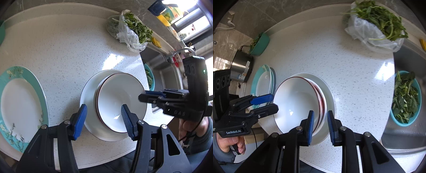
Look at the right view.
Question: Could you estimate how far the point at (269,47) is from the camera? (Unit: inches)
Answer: about 14.9 in

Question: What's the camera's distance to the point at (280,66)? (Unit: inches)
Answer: about 11.4 in

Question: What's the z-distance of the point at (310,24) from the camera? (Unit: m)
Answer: about 0.271 m

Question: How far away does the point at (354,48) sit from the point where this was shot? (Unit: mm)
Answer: about 186 mm

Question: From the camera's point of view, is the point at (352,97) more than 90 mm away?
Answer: yes

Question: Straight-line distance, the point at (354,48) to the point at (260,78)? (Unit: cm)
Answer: about 39.7 cm

